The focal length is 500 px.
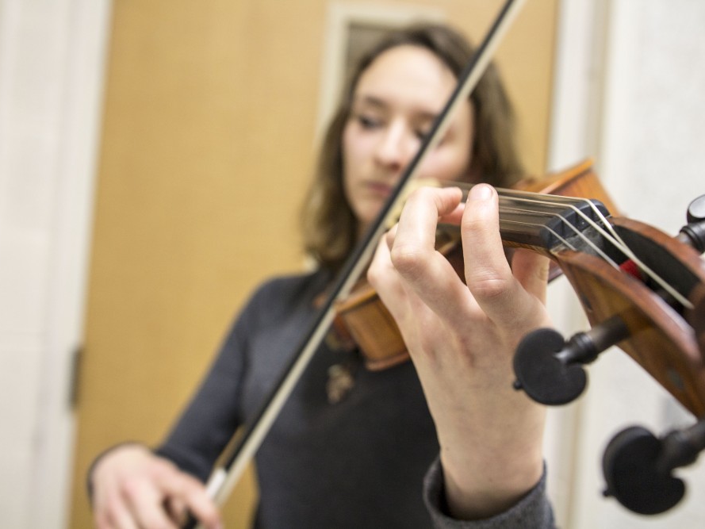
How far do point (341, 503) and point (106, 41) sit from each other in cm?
98

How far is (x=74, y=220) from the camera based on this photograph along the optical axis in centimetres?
103

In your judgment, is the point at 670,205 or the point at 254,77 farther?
the point at 254,77

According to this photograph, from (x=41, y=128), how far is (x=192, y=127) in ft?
0.94

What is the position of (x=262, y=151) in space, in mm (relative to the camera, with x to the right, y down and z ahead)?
(-179, -225, 1006)

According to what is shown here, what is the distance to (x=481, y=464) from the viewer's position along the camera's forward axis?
0.97ft

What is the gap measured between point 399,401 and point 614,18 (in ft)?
2.40

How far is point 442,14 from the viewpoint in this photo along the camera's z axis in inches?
38.4

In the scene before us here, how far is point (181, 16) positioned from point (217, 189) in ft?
1.17

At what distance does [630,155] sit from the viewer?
78 centimetres

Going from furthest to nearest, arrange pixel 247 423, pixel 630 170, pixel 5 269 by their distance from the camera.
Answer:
1. pixel 5 269
2. pixel 630 170
3. pixel 247 423

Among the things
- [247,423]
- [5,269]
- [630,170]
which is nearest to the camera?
[247,423]

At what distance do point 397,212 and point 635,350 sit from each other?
396 millimetres

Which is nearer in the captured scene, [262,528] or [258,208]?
[262,528]

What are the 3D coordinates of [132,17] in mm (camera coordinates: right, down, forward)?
(-444, -499, 1030)

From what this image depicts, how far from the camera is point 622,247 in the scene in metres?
0.23

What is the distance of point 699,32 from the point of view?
68 centimetres

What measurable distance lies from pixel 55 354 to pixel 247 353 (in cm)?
49

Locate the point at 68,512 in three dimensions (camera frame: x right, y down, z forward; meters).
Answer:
(-0.57, 0.50, 1.03)

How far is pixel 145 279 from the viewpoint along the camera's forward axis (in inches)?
40.5

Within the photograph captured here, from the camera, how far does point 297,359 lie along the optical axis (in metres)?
0.54

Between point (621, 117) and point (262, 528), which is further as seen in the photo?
point (621, 117)

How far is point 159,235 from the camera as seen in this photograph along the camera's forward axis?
1026 millimetres
